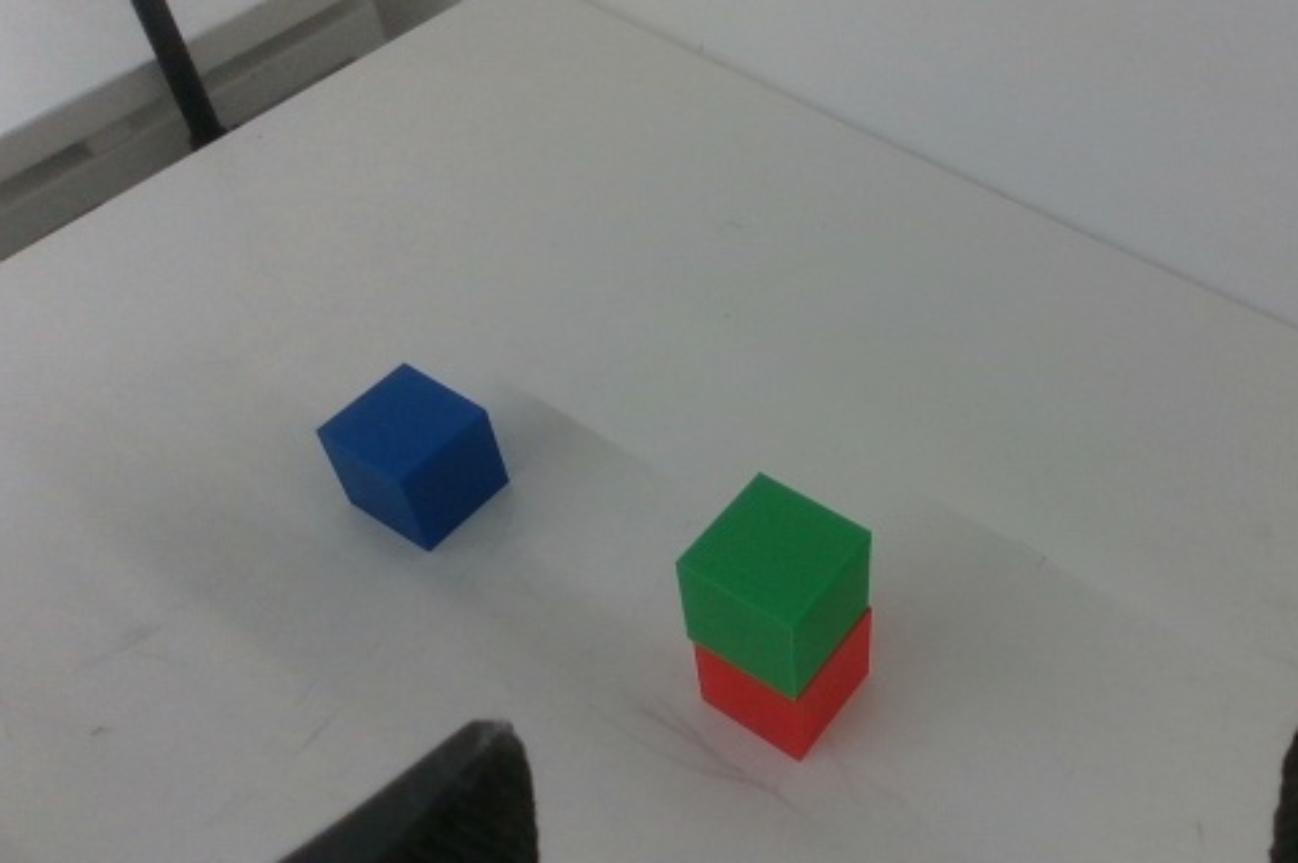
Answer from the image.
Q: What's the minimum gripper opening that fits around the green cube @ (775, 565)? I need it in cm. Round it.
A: 6 cm
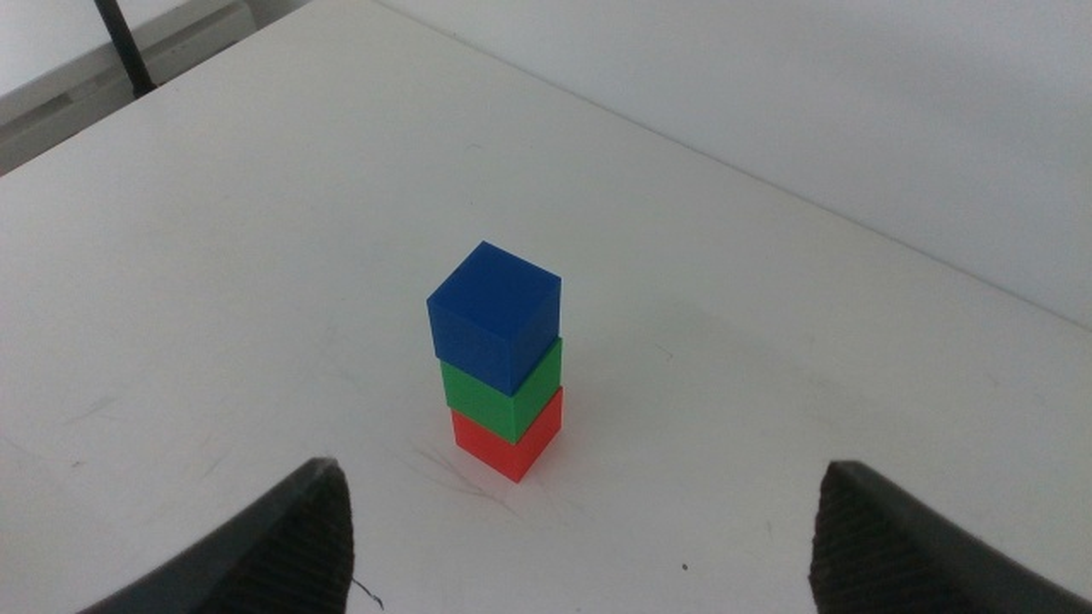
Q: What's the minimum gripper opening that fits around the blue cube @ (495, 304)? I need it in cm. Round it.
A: 7 cm
